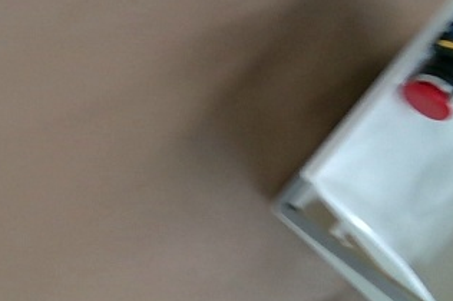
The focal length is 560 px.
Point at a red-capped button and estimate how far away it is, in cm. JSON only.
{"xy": [433, 102], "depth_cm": 38.8}
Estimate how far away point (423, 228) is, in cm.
49.2
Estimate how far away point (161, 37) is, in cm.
45.2
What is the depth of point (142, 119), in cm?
47.7
